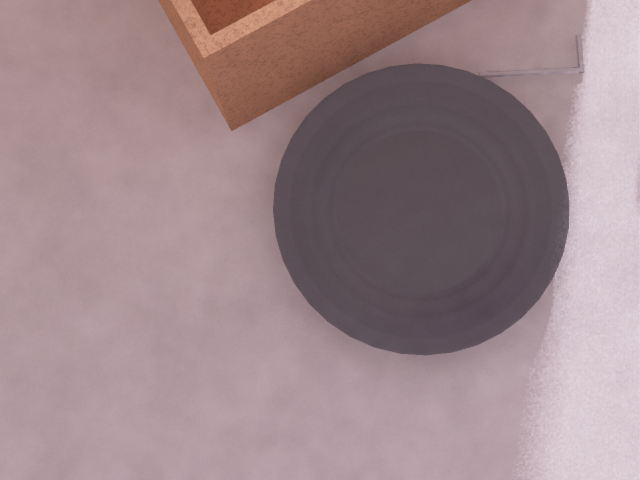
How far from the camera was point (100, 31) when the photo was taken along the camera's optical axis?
828mm

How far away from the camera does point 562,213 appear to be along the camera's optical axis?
0.782 metres

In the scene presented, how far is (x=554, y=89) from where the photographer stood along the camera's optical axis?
0.817 m

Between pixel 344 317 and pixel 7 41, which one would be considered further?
pixel 7 41

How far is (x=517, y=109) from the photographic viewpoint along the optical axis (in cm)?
79.3

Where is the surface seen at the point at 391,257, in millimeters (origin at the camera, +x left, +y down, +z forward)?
(-49, 12, 797)

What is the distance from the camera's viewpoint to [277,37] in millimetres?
681

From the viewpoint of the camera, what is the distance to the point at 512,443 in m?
0.781

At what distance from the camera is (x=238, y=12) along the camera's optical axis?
826 millimetres

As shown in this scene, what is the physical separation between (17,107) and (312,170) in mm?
215

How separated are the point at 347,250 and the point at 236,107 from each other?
124 mm

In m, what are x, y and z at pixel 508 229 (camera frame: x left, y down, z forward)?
(-0.130, -0.007, 0.796)

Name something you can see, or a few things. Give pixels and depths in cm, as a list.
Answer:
- plate [421,209]: 80.1 cm

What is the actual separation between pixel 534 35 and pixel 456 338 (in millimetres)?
225

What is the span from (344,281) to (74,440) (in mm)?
213

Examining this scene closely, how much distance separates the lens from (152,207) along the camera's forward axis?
0.809m
